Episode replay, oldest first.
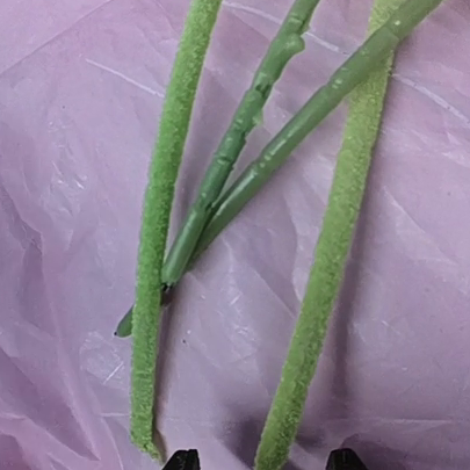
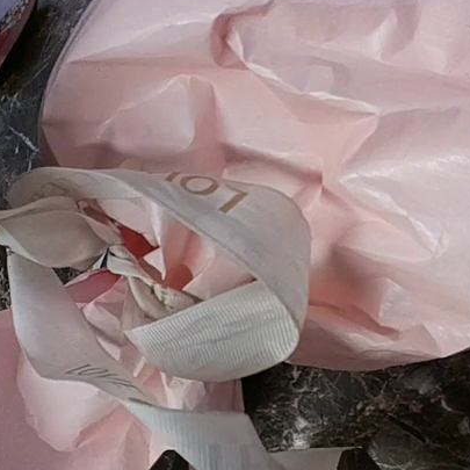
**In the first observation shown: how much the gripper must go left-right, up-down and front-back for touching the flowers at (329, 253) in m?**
0.014 metres right, then 0.053 metres up, then 0.015 metres forward

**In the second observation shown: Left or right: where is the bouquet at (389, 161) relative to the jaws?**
Right

